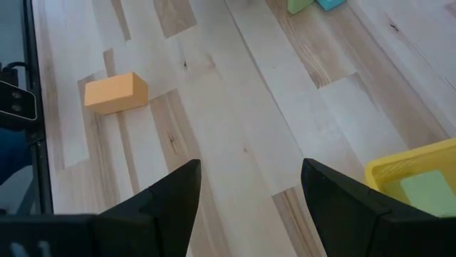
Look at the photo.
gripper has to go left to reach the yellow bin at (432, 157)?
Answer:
No
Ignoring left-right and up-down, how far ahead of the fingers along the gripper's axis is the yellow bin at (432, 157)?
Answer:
51 mm
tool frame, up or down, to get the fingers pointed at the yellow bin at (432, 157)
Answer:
Down
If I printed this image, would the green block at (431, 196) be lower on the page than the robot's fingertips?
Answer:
Yes
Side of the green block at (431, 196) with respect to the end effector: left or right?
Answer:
Right
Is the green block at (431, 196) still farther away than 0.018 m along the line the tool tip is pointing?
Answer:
Yes
